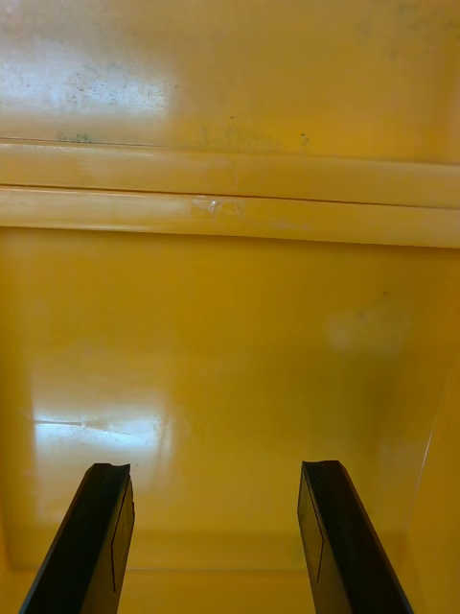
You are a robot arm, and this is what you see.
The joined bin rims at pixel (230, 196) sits 14.3 centimeters from the camera.
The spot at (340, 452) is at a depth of 26.0 centimeters.
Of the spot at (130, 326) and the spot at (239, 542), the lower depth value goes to the spot at (130, 326).
